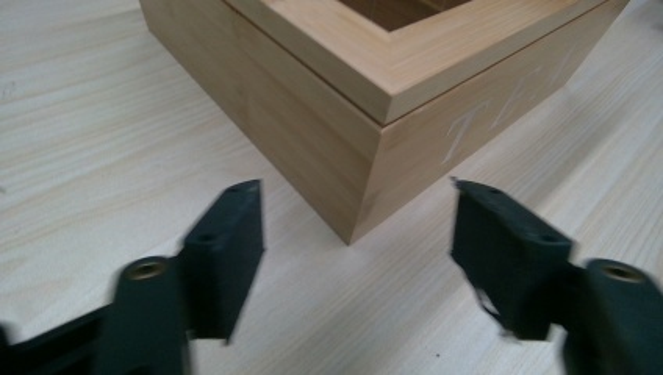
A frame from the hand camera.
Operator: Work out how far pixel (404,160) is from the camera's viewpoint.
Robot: About 5.3 inches.
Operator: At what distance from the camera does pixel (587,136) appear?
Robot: About 9.0 inches.
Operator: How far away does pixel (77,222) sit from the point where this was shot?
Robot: About 6.1 inches.
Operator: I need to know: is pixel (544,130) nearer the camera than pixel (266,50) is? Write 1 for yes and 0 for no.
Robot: 0
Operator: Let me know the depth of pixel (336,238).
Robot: About 6.4 inches.
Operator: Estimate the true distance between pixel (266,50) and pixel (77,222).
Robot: About 4.6 inches.
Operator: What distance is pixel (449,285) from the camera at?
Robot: About 6.0 inches.
